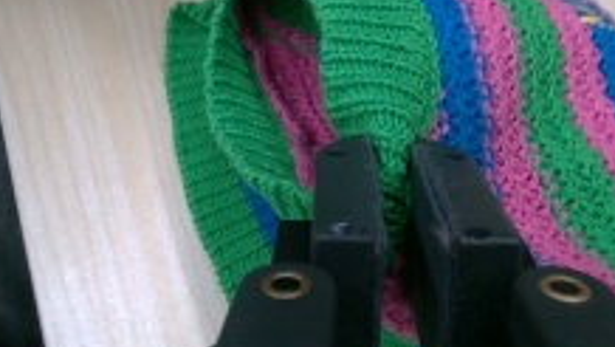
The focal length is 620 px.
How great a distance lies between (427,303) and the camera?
0.08 m

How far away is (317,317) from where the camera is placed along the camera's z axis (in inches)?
2.51

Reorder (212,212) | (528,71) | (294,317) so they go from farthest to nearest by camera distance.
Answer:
(212,212) > (528,71) > (294,317)

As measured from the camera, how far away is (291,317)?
0.209 ft

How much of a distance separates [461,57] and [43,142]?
145 millimetres

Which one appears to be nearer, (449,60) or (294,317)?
(294,317)

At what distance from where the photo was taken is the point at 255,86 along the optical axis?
0.470ft

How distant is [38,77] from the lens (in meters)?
0.21

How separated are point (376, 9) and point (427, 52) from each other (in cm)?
1.3

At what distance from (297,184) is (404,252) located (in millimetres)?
28

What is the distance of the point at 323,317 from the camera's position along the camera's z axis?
64 millimetres

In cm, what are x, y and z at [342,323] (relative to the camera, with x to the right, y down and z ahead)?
(0.4, 1.8, 7.4)

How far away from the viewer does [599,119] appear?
125 millimetres

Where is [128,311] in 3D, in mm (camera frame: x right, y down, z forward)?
(-49, 37, 170)

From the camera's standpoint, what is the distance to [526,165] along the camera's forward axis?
0.376ft

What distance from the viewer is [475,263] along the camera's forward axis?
72 mm

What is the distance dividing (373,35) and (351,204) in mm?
40

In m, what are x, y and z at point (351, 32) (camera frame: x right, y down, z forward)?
(0.008, -0.025, 0.109)

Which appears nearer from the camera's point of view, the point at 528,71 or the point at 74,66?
the point at 528,71

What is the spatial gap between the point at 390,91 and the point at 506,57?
32 mm

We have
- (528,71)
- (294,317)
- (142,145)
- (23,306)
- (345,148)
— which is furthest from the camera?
(23,306)

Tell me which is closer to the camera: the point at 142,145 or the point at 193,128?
the point at 193,128

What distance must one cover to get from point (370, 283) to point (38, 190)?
0.15 metres
